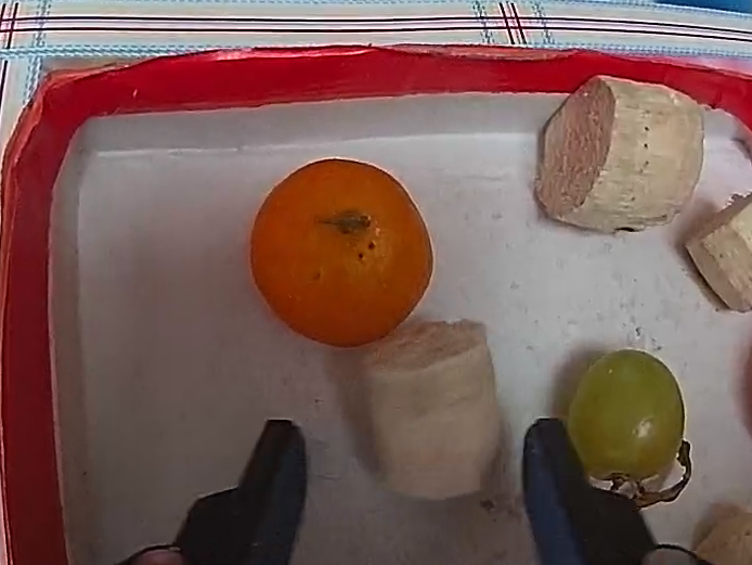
Input: If I put my fingers on the left side of the pale chunk, from the camera's view, are they between the pale chunk and the green grape at pixel column 625, row 413?
a. yes
b. no
Output: b
Input: From the camera's view, which side of the green grape at pixel column 625, row 413 should you push, right or left, to slide it toward the pale chunk?
a. right
b. left
Output: a
